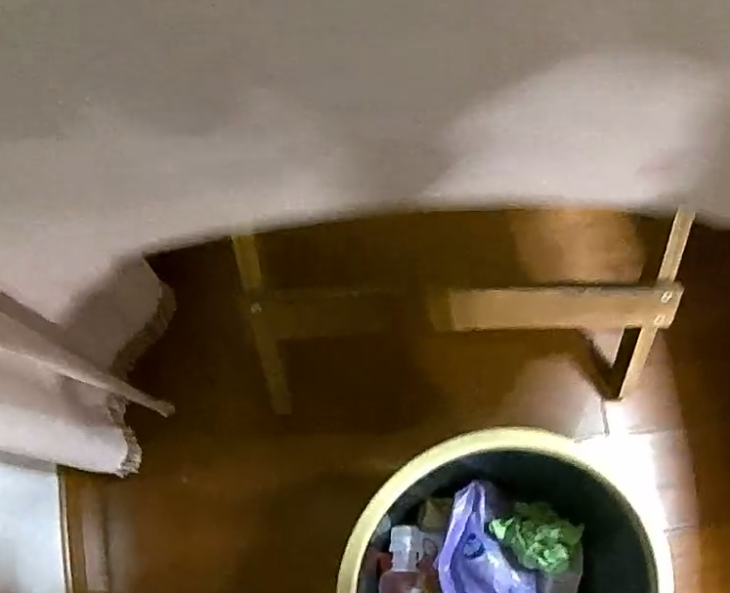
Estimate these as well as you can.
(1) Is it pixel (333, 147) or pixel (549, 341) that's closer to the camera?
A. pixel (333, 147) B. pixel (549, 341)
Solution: A. pixel (333, 147)
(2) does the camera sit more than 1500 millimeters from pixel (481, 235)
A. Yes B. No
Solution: B. No
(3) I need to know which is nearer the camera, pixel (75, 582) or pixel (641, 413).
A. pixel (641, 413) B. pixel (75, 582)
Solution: B. pixel (75, 582)
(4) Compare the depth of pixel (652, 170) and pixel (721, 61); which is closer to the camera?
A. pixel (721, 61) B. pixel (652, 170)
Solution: A. pixel (721, 61)
